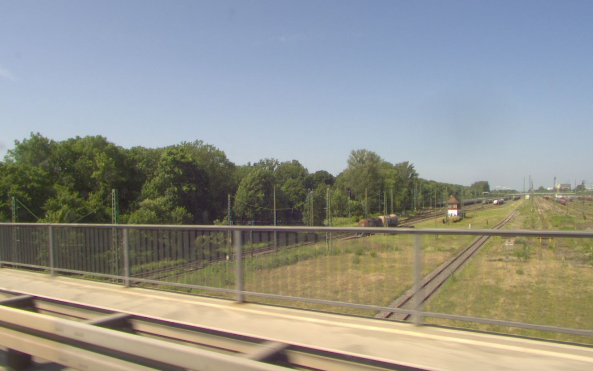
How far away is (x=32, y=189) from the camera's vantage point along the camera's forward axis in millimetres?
73543

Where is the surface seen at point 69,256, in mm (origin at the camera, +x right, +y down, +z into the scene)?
(-4250, 1280, 7932)

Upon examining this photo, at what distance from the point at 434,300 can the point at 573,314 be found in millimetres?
10871

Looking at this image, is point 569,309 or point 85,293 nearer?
point 85,293

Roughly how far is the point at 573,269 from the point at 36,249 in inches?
2593

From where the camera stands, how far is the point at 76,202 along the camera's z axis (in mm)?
73571

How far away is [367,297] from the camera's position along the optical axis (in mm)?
43176

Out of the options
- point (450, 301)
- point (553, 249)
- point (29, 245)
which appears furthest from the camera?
point (553, 249)

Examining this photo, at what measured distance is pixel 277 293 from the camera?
45.8 meters

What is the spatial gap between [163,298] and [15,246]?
3495 cm

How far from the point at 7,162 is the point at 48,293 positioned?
80347mm

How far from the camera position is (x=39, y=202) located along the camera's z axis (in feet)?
239

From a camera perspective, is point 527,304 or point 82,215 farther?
point 82,215

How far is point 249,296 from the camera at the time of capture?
147ft

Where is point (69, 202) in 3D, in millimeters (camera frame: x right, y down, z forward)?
(-38933, 2758, 73140)

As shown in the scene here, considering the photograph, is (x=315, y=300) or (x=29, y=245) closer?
(x=29, y=245)

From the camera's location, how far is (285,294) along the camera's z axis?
45006 millimetres

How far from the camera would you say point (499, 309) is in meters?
37.7

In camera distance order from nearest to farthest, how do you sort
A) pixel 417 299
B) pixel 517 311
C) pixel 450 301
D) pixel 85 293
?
pixel 85 293 < pixel 517 311 < pixel 450 301 < pixel 417 299

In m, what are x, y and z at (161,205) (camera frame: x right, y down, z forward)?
(-23.20, 3.33, 73.84)

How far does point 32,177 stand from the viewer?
72599mm

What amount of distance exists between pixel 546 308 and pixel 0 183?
73.9 m

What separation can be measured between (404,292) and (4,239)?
42735 mm
